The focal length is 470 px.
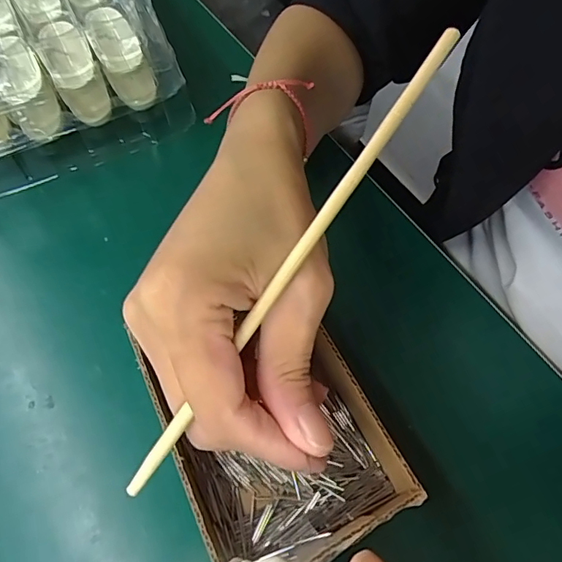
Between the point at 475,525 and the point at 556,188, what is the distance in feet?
0.677

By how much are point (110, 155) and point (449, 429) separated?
11.43 inches

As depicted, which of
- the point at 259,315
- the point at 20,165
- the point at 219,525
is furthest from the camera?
the point at 20,165

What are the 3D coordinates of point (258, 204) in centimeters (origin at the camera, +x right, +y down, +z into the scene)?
(-0.8, -2.7, 16.5)

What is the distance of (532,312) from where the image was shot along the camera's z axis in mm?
307

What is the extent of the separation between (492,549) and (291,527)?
0.494 ft

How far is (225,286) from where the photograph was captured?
15.1 centimetres

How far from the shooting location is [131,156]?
0.316 metres

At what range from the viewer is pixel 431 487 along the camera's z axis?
0.311 metres

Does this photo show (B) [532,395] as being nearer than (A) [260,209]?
No

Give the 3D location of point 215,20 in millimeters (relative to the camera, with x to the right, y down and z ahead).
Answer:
(-58, -229, 399)

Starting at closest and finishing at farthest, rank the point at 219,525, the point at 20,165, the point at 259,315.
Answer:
the point at 259,315 → the point at 219,525 → the point at 20,165

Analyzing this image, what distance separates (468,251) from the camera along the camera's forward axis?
361mm

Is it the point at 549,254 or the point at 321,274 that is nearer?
the point at 321,274

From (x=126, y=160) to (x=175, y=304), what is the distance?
0.207 m

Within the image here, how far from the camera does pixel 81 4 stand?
31.0 centimetres

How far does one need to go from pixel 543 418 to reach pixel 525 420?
0.011 metres

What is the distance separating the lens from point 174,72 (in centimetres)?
28.8

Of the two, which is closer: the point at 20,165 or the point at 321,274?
the point at 321,274

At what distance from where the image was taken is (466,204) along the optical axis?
27.7cm

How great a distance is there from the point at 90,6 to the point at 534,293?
0.356m

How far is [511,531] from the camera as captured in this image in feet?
0.932

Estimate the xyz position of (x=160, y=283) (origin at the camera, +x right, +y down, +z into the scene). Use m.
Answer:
(-0.037, 0.000, 0.146)
